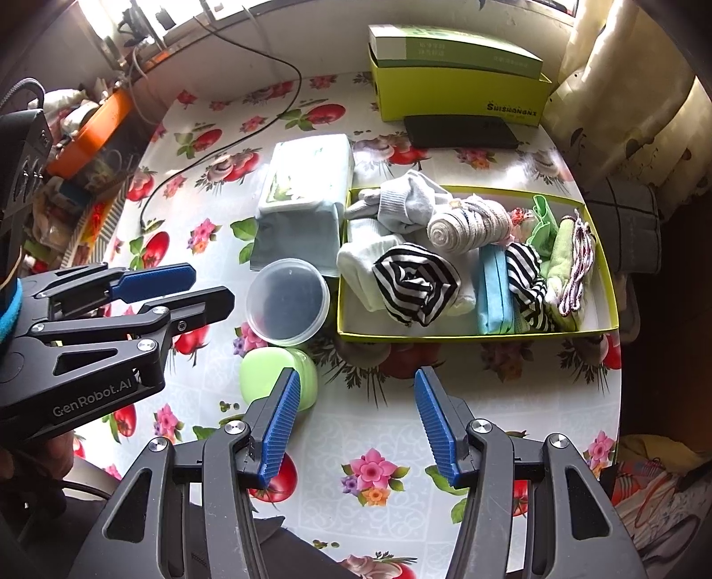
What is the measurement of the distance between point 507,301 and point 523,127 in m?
0.34

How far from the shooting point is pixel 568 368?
0.21 meters

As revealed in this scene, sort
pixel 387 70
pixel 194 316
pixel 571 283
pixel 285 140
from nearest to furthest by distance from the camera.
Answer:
pixel 194 316
pixel 571 283
pixel 387 70
pixel 285 140

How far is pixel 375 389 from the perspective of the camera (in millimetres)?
236

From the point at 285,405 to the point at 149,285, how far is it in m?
0.12

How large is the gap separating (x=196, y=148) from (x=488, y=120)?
1.744 feet

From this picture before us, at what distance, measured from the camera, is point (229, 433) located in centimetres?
7.4

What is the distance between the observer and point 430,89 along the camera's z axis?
11.39 inches

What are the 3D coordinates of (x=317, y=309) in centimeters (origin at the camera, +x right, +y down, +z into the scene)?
(-2.9, 0.5, 20.7)

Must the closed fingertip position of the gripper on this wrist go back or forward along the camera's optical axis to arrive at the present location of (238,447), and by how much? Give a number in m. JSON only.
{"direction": "back", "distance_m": 0.059}

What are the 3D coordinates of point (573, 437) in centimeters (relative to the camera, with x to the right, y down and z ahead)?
(21.8, 13.5, 18.3)

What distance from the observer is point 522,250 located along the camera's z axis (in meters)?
0.21

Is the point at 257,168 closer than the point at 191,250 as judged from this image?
No

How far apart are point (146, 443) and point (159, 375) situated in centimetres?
31.1

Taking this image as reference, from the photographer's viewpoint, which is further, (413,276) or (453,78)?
(453,78)

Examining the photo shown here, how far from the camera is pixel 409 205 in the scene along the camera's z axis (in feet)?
0.74

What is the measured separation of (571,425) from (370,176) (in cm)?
36.3

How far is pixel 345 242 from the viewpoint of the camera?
24.7 centimetres

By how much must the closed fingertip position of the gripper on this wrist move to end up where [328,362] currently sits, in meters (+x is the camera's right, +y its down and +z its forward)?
(-0.027, 0.019, 0.121)

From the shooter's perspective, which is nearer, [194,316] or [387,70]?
[194,316]

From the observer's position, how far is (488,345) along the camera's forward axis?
23.1cm

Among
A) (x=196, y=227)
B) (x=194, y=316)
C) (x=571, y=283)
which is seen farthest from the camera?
(x=196, y=227)

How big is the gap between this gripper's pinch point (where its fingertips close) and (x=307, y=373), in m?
0.09

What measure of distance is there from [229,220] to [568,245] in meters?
0.40

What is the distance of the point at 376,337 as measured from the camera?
0.22 m

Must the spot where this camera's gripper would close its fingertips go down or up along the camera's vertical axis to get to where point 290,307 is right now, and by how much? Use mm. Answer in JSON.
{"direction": "up", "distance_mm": 33}

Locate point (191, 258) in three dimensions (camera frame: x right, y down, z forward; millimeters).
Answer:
(-221, -59, 319)
